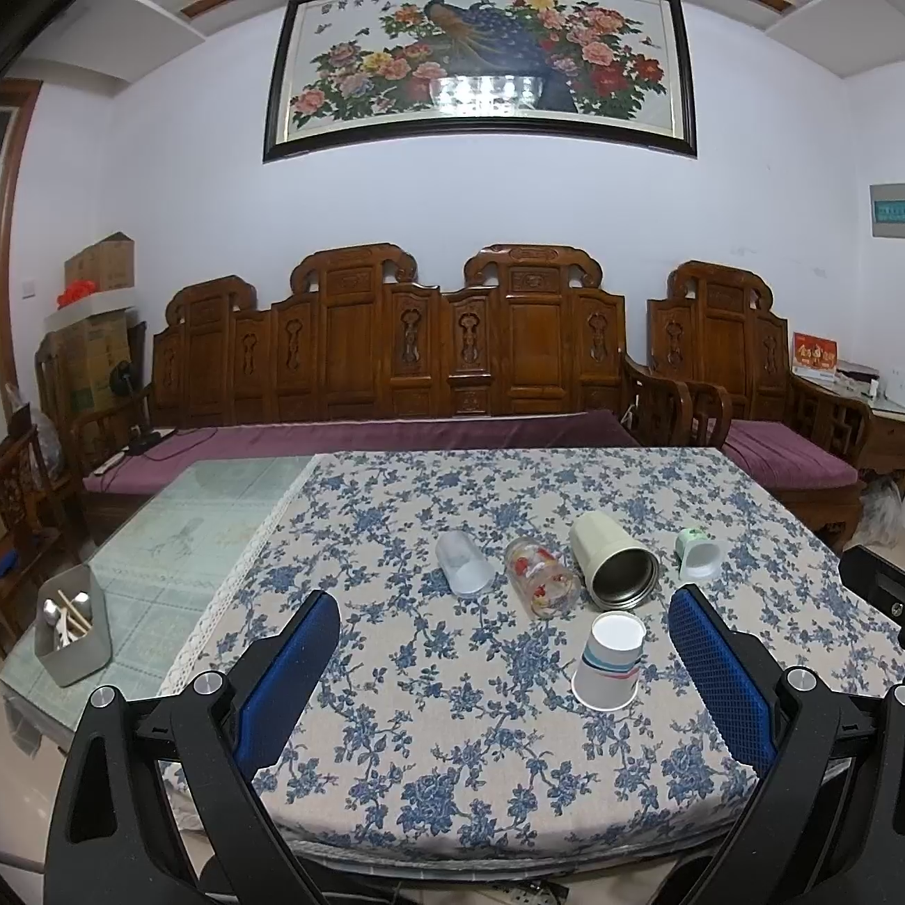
(1) If the white paper cup at x=604, y=683 were knocked straight sideways toward the closer of the photo's left and right edges, which edge would it head for, left or right?
Solution: right
(2) Switching sharp focus from the white paper cup at x=604, y=683 to the frosted plastic cup at x=469, y=573, should the focus distance move farther or nearer?
Solution: farther
(3) Between the white paper cup at x=604, y=683 and the image centre, which has the smaller pixel x-coordinate, the object or the centre?
Solution: the centre
